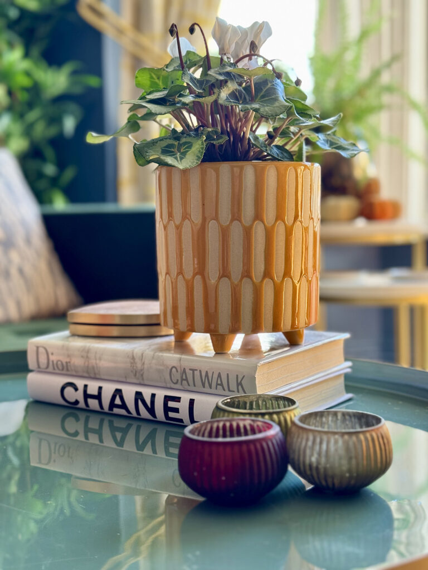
Given 53 centimeters, is the white book at [170, 399] nearer the camera than that?
[A] Yes
[B] No
B

The decorative bowl at [233, 459] to the point at [184, 178], how far?
[A] 61.4 centimeters
[B] 18.8 centimeters
[C] 10.4 centimeters
[D] 34.0 centimeters
D

depth of the decorative bowl at [233, 459]
[A] 83.1 centimeters
[B] 183.4 centimeters
[C] 123.4 centimeters
[D] 55.9 centimeters
A

